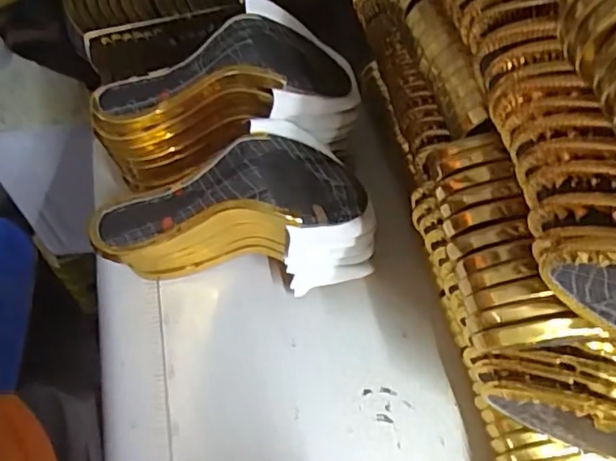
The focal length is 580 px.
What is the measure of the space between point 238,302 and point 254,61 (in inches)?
8.36

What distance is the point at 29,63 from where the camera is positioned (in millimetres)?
722

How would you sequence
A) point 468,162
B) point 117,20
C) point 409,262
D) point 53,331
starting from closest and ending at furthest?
point 468,162 < point 409,262 < point 117,20 < point 53,331

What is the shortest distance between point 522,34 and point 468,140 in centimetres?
8.4

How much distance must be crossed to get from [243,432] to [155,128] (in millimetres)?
268

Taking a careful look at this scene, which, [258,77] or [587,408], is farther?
[258,77]

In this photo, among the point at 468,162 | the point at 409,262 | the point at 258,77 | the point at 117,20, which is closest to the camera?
the point at 468,162

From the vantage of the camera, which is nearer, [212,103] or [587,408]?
[587,408]

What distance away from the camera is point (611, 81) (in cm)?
24.5

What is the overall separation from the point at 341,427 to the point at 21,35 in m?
0.613

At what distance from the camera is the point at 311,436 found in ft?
1.564

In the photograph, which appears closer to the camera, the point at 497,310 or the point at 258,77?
the point at 497,310

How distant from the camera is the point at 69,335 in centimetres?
139.6

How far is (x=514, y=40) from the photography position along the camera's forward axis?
0.335 metres

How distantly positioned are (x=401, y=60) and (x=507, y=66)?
19.9cm

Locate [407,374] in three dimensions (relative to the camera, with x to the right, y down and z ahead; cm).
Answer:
(8.6, 12.6, 50.2)

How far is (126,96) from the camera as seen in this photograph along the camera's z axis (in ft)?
1.595

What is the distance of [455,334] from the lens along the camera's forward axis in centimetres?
49.8

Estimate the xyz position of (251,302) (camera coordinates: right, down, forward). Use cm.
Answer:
(-5.2, 6.6, 52.6)

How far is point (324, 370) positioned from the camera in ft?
1.646

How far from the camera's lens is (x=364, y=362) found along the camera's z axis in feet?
1.652

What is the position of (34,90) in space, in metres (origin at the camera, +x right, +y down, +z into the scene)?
(-0.340, -0.174, 0.704)

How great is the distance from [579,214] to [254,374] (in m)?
0.310
